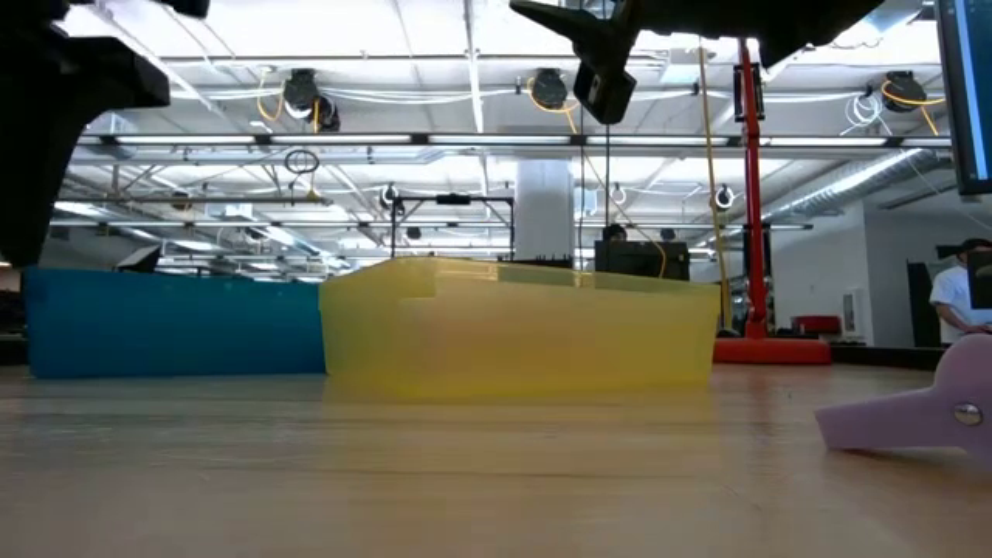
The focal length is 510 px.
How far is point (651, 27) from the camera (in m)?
0.337
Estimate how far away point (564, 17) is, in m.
0.320
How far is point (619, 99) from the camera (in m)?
0.359
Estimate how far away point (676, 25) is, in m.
0.344
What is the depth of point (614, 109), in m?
0.364
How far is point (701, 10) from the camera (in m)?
0.333
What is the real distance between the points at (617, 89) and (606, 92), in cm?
0.8
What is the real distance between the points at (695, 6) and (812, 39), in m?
0.131
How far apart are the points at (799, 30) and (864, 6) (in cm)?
4.8
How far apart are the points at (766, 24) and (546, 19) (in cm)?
16.3
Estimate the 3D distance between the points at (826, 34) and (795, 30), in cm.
5.1
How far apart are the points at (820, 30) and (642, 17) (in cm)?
15.1
